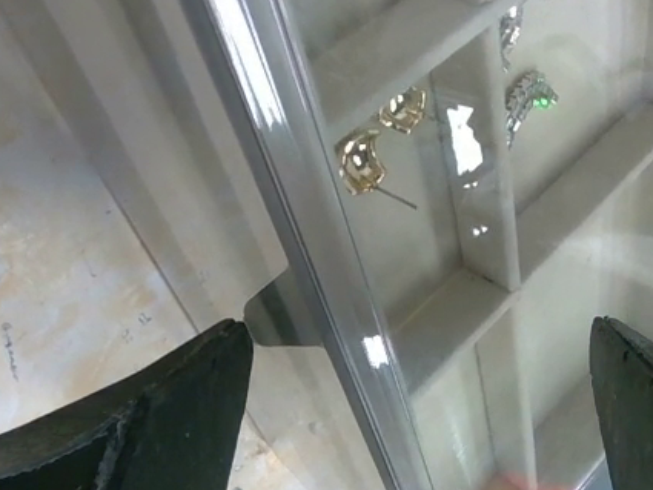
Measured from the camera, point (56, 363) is 19.9 cm away.
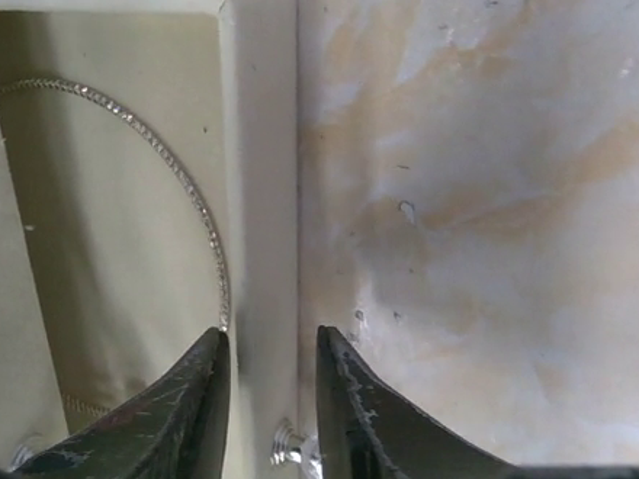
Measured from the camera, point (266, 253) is 14.3 cm away.
